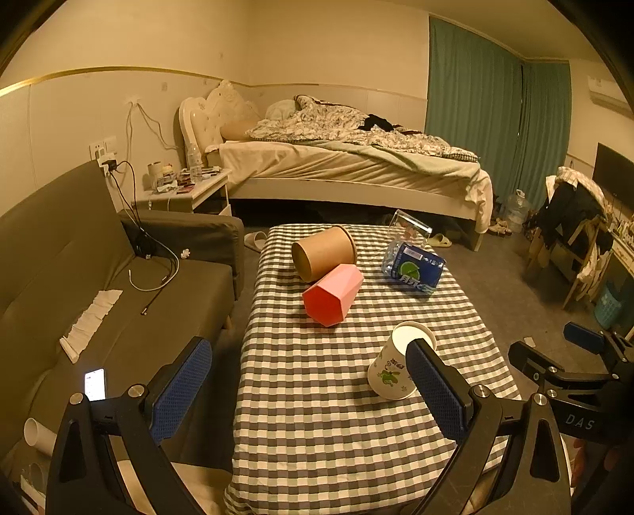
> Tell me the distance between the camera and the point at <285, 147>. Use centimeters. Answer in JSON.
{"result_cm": 134.0}
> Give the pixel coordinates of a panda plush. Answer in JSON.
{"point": null}
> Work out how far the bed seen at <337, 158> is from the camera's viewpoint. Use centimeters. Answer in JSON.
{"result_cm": 132.9}
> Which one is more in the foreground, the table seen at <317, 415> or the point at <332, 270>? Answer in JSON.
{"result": "table seen at <317, 415>"}
